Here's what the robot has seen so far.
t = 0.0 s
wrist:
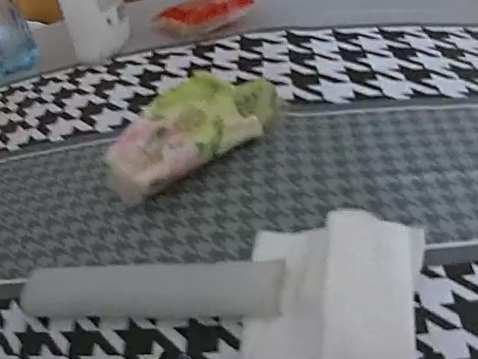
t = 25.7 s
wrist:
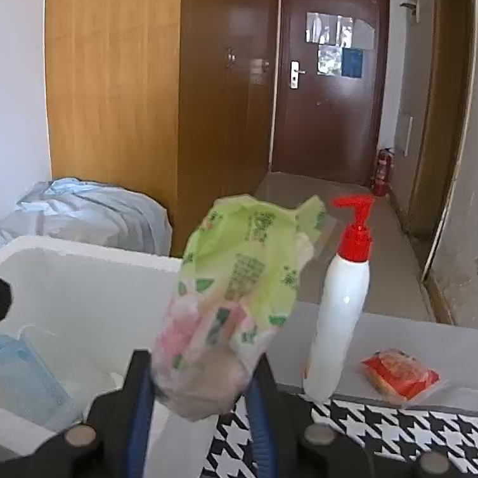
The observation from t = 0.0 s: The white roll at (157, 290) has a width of 2.0 centimetres.
